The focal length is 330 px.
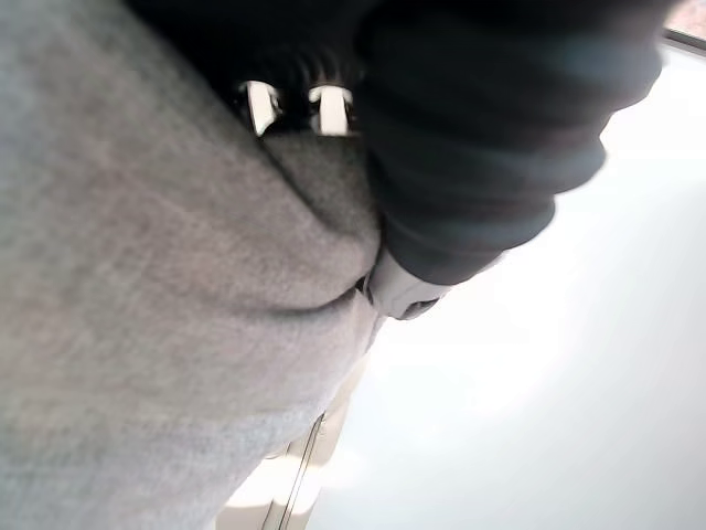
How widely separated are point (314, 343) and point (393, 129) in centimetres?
4.9

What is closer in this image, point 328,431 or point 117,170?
point 117,170

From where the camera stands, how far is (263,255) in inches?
2.72

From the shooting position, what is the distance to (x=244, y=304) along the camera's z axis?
6.9 cm

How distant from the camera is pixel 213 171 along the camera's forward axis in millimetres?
61

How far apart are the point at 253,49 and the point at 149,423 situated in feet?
0.24

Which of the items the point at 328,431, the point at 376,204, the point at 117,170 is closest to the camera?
the point at 117,170

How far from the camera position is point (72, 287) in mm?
52

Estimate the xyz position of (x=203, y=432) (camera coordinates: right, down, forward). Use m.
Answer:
(-0.034, 0.035, 0.073)

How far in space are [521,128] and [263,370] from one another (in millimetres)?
69

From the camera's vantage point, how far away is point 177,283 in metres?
0.06

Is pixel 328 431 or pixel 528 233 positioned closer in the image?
pixel 528 233

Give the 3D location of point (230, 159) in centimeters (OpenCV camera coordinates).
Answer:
(-2.4, -2.1, 6.2)

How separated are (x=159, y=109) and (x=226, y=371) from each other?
5.0cm

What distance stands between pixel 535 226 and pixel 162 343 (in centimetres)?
7.7

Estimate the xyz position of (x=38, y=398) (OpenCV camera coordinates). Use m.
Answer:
(-0.050, 0.019, 0.051)

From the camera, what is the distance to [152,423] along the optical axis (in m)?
0.07

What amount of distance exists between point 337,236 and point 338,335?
1.01 inches

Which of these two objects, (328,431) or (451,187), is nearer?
(451,187)

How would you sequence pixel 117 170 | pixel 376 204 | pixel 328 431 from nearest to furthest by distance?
pixel 117 170 < pixel 376 204 < pixel 328 431

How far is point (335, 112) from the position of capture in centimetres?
7.5

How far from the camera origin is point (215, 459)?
0.248 ft

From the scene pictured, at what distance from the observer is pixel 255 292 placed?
0.07 meters
